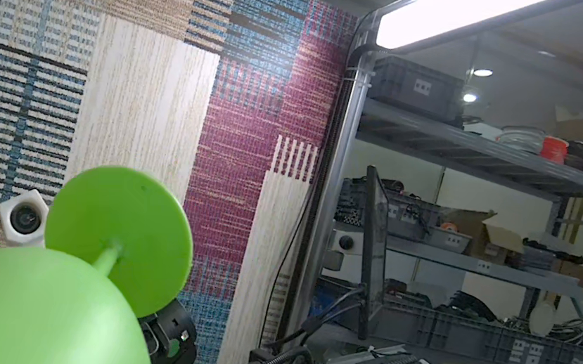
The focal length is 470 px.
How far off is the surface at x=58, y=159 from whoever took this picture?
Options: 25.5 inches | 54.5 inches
25.5 inches
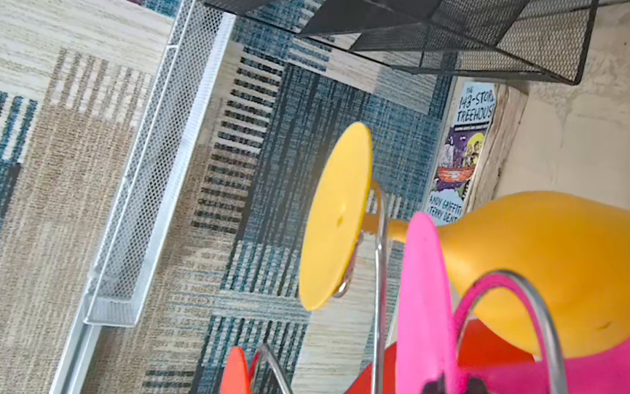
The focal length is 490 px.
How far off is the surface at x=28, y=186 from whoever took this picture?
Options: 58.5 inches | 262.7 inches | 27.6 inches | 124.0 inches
27.6 inches
